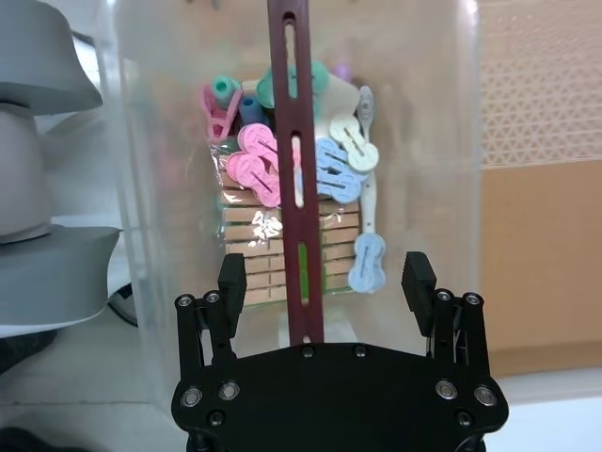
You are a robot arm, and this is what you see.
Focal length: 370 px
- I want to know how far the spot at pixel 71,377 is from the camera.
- About 92.6 cm
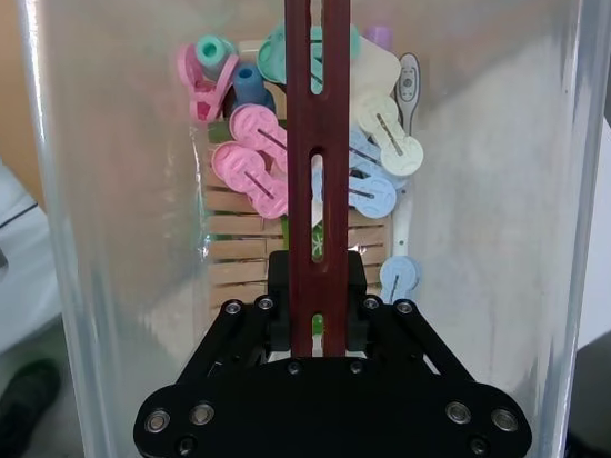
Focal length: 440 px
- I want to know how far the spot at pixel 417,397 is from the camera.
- About 11.3 cm
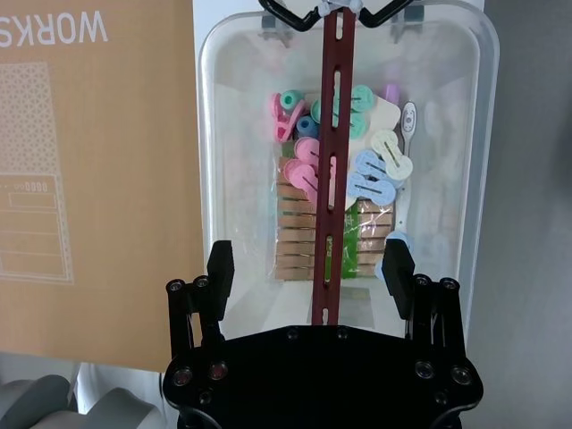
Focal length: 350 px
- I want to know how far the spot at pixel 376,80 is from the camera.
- About 35.4 cm
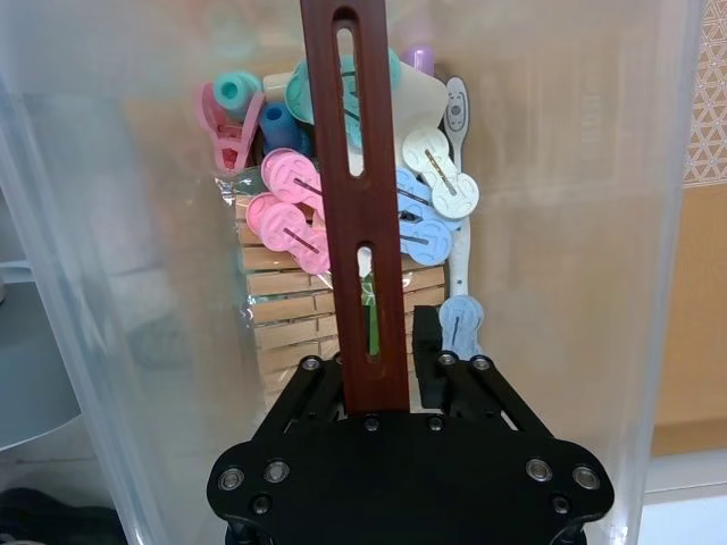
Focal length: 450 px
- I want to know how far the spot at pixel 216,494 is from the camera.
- About 10.5 cm
